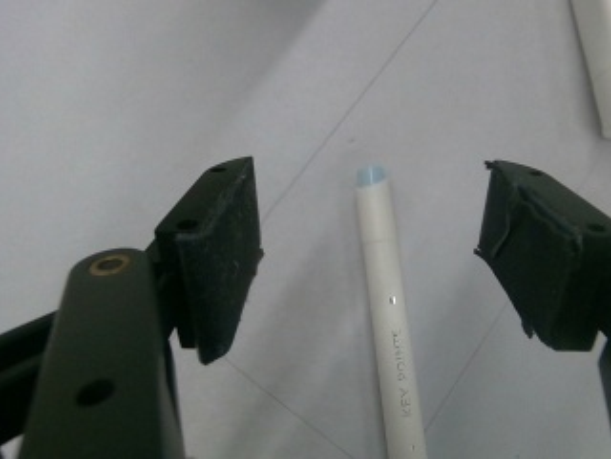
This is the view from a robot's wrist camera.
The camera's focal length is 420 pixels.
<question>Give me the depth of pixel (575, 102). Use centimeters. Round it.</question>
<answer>Somewhere near 16 cm.</answer>
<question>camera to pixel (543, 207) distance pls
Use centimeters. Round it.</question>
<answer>Around 8 cm.</answer>
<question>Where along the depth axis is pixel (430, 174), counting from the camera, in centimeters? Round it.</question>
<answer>Somewhere near 16 cm.</answer>
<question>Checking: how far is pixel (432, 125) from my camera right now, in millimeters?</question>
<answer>161 mm or so.</answer>
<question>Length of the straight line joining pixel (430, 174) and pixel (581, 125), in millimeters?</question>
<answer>The distance is about 66 mm.</answer>
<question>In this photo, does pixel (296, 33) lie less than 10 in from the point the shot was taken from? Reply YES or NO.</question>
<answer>YES.</answer>
